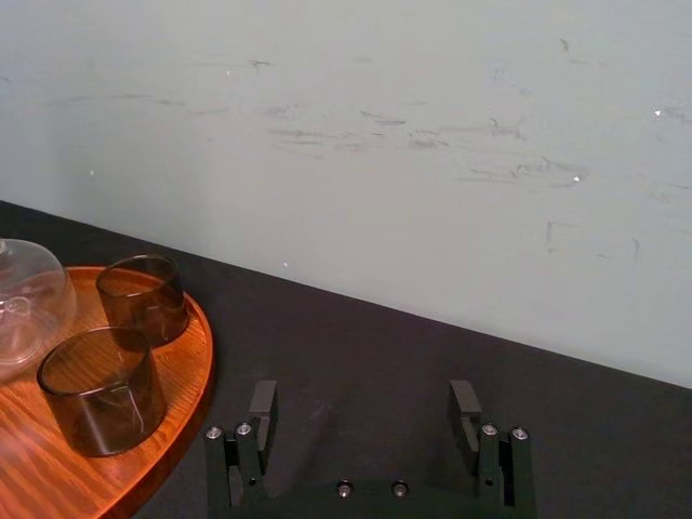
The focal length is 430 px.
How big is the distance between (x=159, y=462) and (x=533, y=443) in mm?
250

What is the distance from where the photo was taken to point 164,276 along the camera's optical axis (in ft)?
1.263

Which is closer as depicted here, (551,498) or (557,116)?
(551,498)

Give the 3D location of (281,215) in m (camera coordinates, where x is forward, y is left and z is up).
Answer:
(0.458, 0.072, 0.054)

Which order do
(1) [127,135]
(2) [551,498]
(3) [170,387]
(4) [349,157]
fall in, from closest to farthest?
(2) [551,498], (3) [170,387], (4) [349,157], (1) [127,135]

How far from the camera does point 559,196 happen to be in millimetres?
336

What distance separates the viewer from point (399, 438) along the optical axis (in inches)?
11.82

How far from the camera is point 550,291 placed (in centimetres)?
37.2

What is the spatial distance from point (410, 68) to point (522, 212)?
14.9 centimetres

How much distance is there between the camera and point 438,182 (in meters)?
0.371

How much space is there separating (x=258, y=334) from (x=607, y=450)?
11.46 inches

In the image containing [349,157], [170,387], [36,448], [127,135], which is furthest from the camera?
[127,135]

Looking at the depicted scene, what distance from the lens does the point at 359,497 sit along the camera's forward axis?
0.390ft

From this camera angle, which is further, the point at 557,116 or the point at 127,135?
the point at 127,135

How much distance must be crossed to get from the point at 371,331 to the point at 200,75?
1.007 ft

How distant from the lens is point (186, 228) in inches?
20.91

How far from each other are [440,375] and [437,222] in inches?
5.34

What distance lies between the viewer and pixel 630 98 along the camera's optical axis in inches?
11.38

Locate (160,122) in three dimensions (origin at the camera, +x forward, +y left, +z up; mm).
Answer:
(474, 210, 161)

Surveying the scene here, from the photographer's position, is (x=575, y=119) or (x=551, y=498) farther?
(x=575, y=119)

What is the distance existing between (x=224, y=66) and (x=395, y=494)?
1.344 ft

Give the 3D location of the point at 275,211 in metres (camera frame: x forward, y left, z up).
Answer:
(0.460, 0.079, 0.059)

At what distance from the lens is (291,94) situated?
1.289 ft
